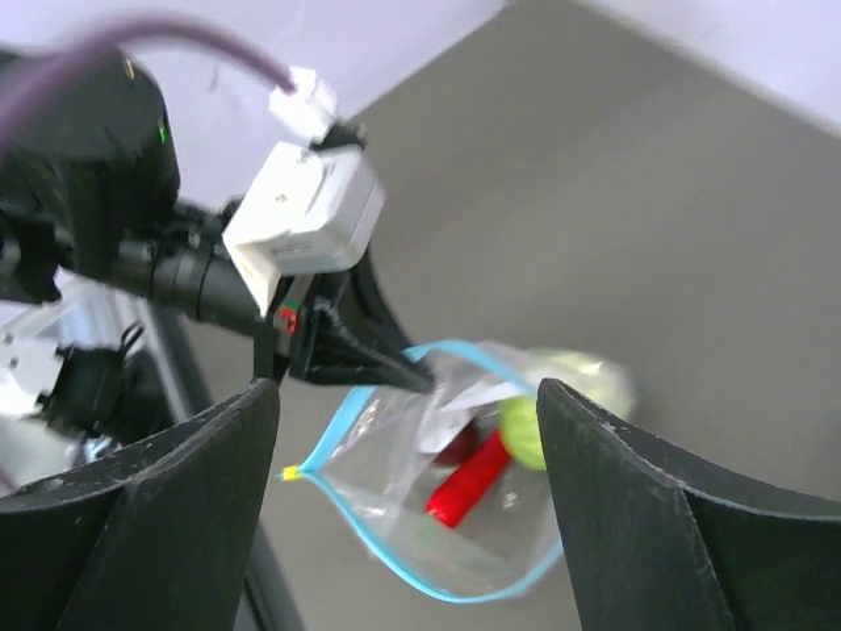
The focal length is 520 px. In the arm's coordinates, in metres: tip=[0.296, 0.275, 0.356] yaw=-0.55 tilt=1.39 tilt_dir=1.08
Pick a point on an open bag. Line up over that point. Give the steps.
Open bag: at (396, 506)
Going straight down, the gripper lands at: (520, 531)
Error right in the picture ≈ -0.078 m
Error up in the picture ≈ 0.007 m
Picture right, in the arm's axes = (cos(yaw), sin(yaw)) = (cos(-0.55), sin(-0.55)) = (0.853, -0.523)
Picture up, in the arm's axes = (-sin(yaw), cos(yaw)) = (0.523, 0.853)
Move = error right * picture right + error up * picture up = -0.078 * (0.853, -0.523) + 0.007 * (0.523, 0.853) = (-0.063, 0.047) m
Target = tip + move = (0.296, 0.275) + (-0.063, 0.047) = (0.233, 0.322) m
Distance to move = sqrt((-0.063)^2 + 0.047^2) = 0.079 m
Lined up before moving (within 0.02 m)? 0.079 >= 0.02, so no
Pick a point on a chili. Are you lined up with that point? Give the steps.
Chili: at (468, 485)
Going straight down, the gripper lands at: (520, 531)
Error right in the picture ≈ -0.034 m
Error up in the picture ≈ 0.031 m
Picture right, in the arm's axes = (cos(yaw), sin(yaw)) = (cos(-0.55), sin(-0.55)) = (0.853, -0.523)
Picture up, in the arm's axes = (-sin(yaw), cos(yaw)) = (0.523, 0.853)
Move = error right * picture right + error up * picture up = -0.034 * (0.853, -0.523) + 0.031 * (0.523, 0.853) = (-0.013, 0.044) m
Target = tip + move = (0.296, 0.275) + (-0.013, 0.044) = (0.283, 0.319) m
Distance to move = sqrt((-0.013)^2 + 0.044^2) = 0.046 m
Lined up (within 0.02 m)? 0.046 >= 0.02, so no
